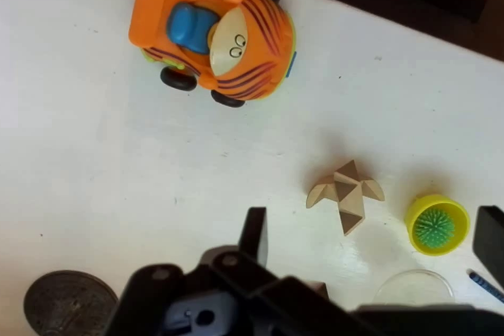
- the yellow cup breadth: 56 mm
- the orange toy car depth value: 271 mm
